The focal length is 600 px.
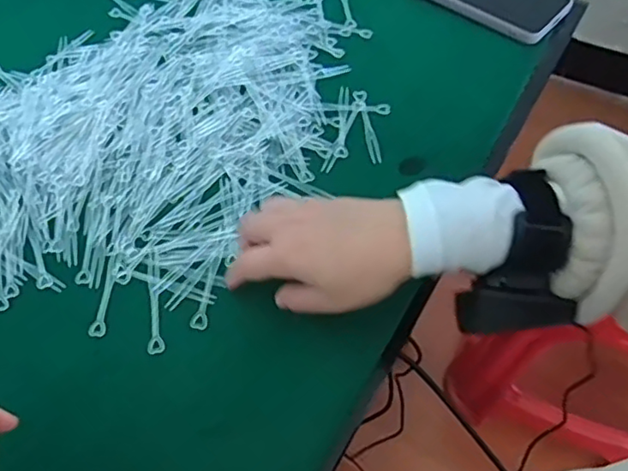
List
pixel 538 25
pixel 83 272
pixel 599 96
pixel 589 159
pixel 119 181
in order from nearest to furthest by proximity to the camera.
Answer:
1. pixel 589 159
2. pixel 83 272
3. pixel 119 181
4. pixel 538 25
5. pixel 599 96

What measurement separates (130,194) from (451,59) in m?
0.315

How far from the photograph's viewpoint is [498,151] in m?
0.518

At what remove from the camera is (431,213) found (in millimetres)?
363

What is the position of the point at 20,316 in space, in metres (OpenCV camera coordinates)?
(-0.220, 0.061, 0.427)

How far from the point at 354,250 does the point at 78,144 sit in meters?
0.286

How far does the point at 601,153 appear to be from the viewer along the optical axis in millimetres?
360

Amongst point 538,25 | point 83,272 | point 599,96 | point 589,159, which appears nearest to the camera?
point 589,159

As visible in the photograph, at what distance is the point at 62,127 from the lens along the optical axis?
523 millimetres

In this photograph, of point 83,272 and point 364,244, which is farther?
point 83,272

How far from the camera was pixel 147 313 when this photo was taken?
429 mm

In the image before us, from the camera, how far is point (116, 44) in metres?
0.592

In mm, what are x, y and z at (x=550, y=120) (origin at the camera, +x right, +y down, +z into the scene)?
(618, -299, 1650)

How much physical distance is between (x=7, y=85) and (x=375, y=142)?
1.163ft

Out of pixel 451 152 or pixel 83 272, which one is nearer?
pixel 83 272

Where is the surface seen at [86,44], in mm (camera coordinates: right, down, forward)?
(-230, -190, 597)

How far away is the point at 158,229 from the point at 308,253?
0.503 ft

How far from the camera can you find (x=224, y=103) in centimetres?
54.3

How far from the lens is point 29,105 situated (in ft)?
1.759

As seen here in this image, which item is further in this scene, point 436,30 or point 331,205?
point 436,30

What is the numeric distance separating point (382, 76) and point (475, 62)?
0.086 m

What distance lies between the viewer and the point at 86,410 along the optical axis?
38.4 centimetres
